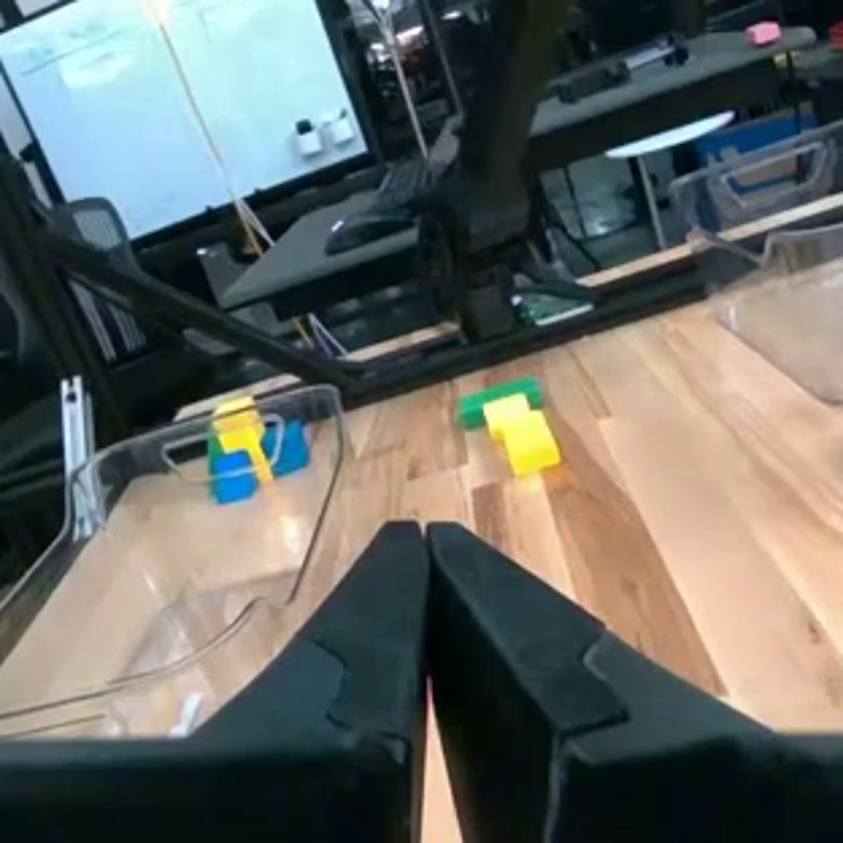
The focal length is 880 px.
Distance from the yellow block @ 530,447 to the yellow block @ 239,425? 24.9 centimeters
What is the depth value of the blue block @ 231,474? 69.3 centimeters
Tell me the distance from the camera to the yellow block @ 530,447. 55.2 centimeters
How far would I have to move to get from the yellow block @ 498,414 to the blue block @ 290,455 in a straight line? 18.8 centimeters
